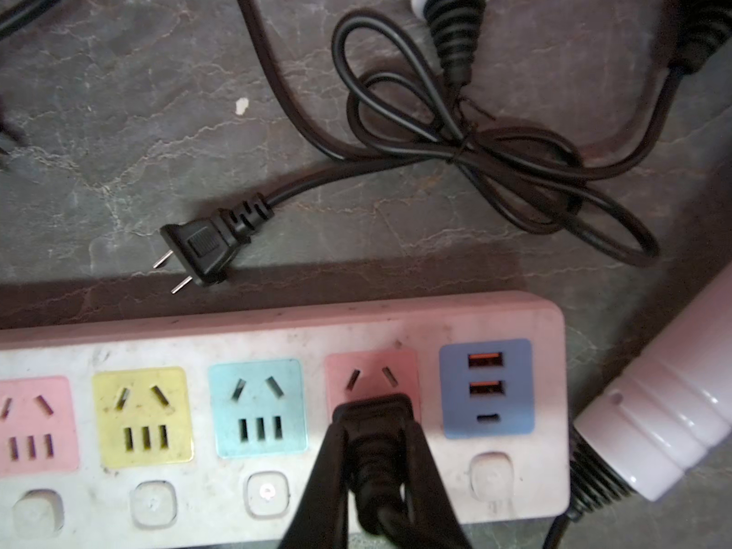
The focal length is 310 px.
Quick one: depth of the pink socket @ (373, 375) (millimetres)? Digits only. 114
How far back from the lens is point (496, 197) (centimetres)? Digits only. 12.2
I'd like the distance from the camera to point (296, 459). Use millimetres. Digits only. 117
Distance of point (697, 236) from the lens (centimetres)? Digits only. 13.6
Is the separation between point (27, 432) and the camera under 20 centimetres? Yes.
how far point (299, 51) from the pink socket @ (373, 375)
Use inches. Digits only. 5.2
